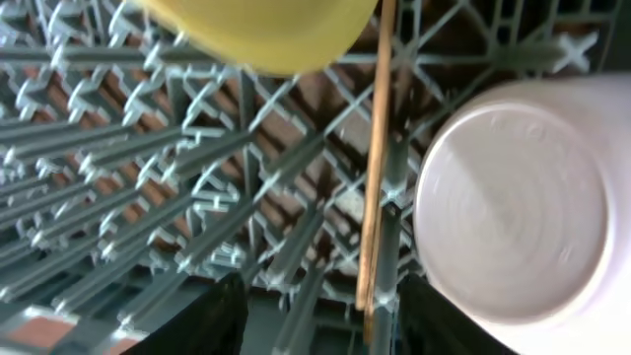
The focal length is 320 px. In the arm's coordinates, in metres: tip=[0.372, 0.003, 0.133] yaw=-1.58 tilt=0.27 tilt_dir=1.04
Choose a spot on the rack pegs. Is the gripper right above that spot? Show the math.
Rack pegs: at (148, 169)
Spot straight below the gripper: (362, 168)
Gap right in the picture ~ -0.161 m
Gap up in the picture ~ -0.010 m
Picture right, in the arm's axes = (cos(yaw), sin(yaw)) = (cos(-1.58), sin(-1.58)) = (-0.009, -1.000)
Picture up, in the arm's axes = (-sin(yaw), cos(yaw)) = (1.000, -0.009)
Move = gap right * picture right + gap up * picture up = -0.161 * (-0.009, -1.000) + (-0.010) * (1.000, -0.009) = (-0.009, 0.161) m
Target = tip + move = (0.372, 0.003) + (-0.009, 0.161) = (0.363, 0.164) m
Distance to move = sqrt((-0.009)**2 + 0.161**2) = 0.161 m
Lined up (within 0.02 m)? 0.161 >= 0.02, so no
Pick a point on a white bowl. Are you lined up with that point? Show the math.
White bowl: at (513, 197)
Spot straight below the gripper: (362, 168)
Gap right in the picture ~ 0.065 m
Gap up in the picture ~ 0.019 m (measured in the arm's xy plane; from this camera angle, the point appears below the landing spot)
Picture right, in the arm's axes = (cos(yaw), sin(yaw)) = (cos(-1.58), sin(-1.58)) = (-0.009, -1.000)
Picture up, in the arm's axes = (-sin(yaw), cos(yaw)) = (1.000, -0.009)
Move = gap right * picture right + gap up * picture up = 0.065 * (-0.009, -1.000) + 0.019 * (1.000, -0.009) = (0.018, -0.065) m
Target = tip + move = (0.372, 0.003) + (0.018, -0.065) = (0.390, -0.062) m
Distance to move = sqrt(0.018**2 + (-0.065)**2) = 0.067 m
Lined up (within 0.02 m)? 0.067 >= 0.02, so no
